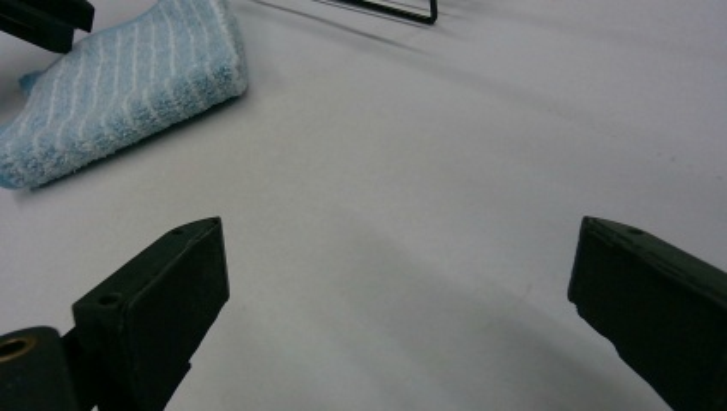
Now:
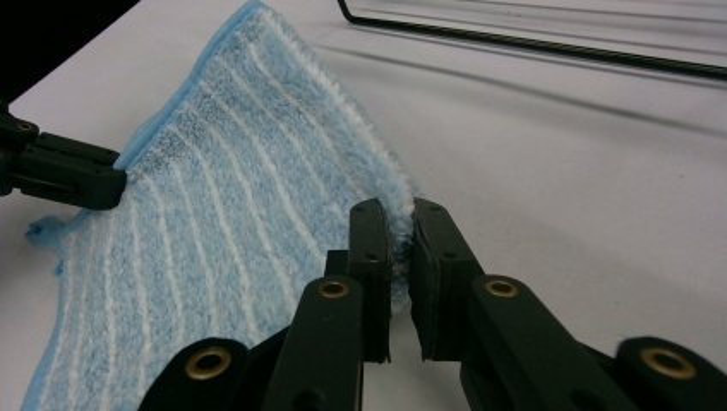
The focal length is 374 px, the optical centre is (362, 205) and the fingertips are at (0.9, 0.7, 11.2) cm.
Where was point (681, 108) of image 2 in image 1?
[397, 35]
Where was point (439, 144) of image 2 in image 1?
[273, 48]
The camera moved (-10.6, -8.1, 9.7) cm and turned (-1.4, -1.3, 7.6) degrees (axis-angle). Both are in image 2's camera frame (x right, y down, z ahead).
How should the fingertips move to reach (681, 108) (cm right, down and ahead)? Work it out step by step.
In image 1: (397, 35)
Lens distortion: small
With the camera's turn undone = (397, 35) rotated by (1.4, 1.3, -7.6) degrees = (382, 20)
Parallax in x = 382 - 681 = -299 px
Pixels from centre = 382 - 362 = 20 px
Depth = (focal length * move right - pixels from centre * move ahead) / parallax = (374 * (-10.6) - 20 * 9.7) / (-299) = (-3964.4 - 194) / (-299) = -4158.4 / (-299) = 13.9 cm
Right of the camera = (x - centre x) * depth / focal length = (681 - 362) * 13.9 / 374 = 11.9 cm
Down from the camera = (y - centre y) * depth / focal length = (108 - 205) * 13.9 / 374 = -3.6 cm
Offset = (right, down, depth) - fingertips = (11.9, -3.6, 13.9) - (0.9, 0.7, 11.2) = (11.0, -4.3, 2.7) cm
Between the fingers? no
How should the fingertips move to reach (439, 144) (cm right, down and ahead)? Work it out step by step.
In image 1: (273, 48)
Lens distortion: small
With the camera's turn undone = (273, 48) rotated by (1.4, 1.3, -7.6) degrees = (260, 51)
Parallax in x = 260 - 439 = -179 px
Pixels from centre = 260 - 362 = -102 px
Depth = (focal length * move right - pixels from centre * move ahead) / parallax = (374 * (-10.6) - (-102) * 9.7) / (-179) = (-3964.4 - (-989.4)) / (-179) = -2975 / (-179) = 16.6 cm
Right of the camera = (x - centre x) * depth / focal length = (439 - 362) * 16.6 / 374 = 3.4 cm
Down from the camera = (y - centre y) * depth / focal length = (144 - 205) * 16.6 / 374 = -2.7 cm
Offset = (right, down, depth) - fingertips = (3.4, -2.7, 16.6) - (0.9, 0.7, 11.2) = (2.5, -3.4, 5.4) cm
Between the fingers? no
